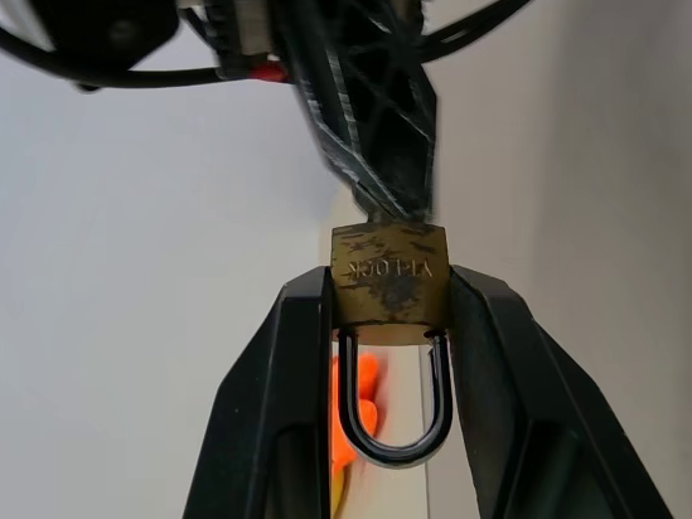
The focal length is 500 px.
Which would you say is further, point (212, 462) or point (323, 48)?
point (323, 48)

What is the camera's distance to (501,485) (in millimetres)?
66

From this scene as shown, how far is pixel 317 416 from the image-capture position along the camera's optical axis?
0.061 meters

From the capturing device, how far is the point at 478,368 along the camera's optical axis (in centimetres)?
7.6

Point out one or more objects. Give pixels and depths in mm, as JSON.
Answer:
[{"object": "brass padlock", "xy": [390, 286], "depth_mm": 93}, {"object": "shackle", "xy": [392, 408], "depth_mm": 412}]

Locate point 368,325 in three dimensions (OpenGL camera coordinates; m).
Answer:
(0.004, -0.012, -0.091)

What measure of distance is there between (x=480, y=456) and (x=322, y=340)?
0.030 m

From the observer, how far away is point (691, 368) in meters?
0.150

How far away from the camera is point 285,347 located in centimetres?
7.0

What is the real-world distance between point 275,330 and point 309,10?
0.071 m

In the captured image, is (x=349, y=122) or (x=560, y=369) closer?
(x=560, y=369)

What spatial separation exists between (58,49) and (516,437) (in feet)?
0.480

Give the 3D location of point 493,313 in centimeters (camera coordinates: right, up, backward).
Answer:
(2.2, -0.8, -7.5)

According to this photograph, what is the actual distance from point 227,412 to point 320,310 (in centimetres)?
2.1

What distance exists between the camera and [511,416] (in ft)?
0.208

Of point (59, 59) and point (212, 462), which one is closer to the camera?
point (212, 462)

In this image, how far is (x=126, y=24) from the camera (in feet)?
0.448

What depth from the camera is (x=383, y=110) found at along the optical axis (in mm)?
99
